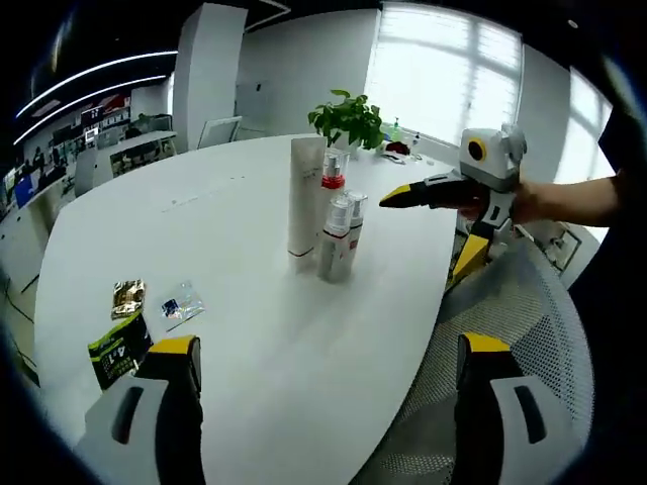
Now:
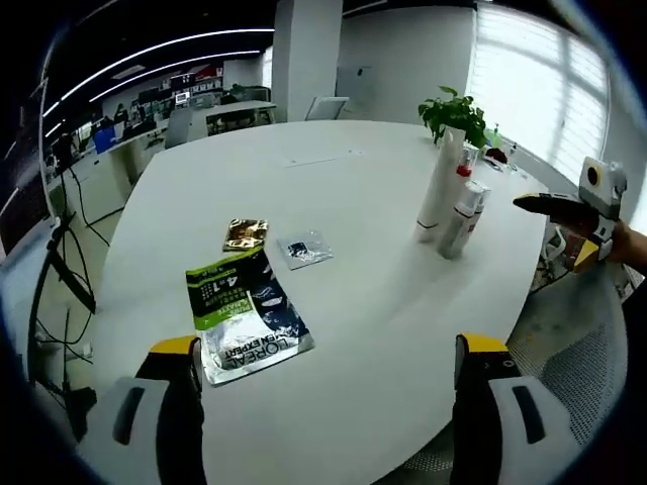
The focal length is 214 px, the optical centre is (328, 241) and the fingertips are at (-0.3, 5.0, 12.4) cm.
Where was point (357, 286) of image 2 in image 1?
[230, 338]
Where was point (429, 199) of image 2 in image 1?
[294, 224]
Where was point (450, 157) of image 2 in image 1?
[304, 172]
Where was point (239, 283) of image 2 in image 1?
[126, 352]
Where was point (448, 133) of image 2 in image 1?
[296, 146]
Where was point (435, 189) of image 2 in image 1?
[297, 211]
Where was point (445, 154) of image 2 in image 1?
[297, 170]
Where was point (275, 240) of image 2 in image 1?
[151, 301]
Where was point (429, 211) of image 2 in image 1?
[297, 237]
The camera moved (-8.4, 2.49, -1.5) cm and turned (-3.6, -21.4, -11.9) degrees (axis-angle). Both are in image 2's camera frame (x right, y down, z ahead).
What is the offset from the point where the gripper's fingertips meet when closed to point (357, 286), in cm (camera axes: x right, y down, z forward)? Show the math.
Same point in image 1: (230, 338)
Lens distortion: too large to triangulate
Depth by eye ≈ 26.1 cm
Right of the camera = (x - centre x) * depth / focal length = (357 - 328) * 26.1 / 214 = 3.5 cm
Down from the camera = (y - centre y) * depth / focal length = (286 - 241) * 26.1 / 214 = 5.5 cm
From the fingertips = (right, down, depth) - fingertips = (3.5, 5.5, 26.1) - (-0.3, 5.0, 12.4) = (3.8, 0.5, 13.7) cm
If I closed now, would that point be between the fingertips? no
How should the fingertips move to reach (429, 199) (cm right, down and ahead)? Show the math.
Same point in image 1: (294, 224)
Lens distortion: too large to triangulate
Depth by eye ≈ 28.3 cm
Right of the camera ≈ 14.7 cm
Down from the camera ≈ -6.2 cm
From the fingertips = (right, down, depth) - fingertips = (14.7, -6.2, 28.3) - (-0.3, 5.0, 12.4) = (15.0, -11.2, 15.9) cm
If I closed now, would that point be between the fingertips? no
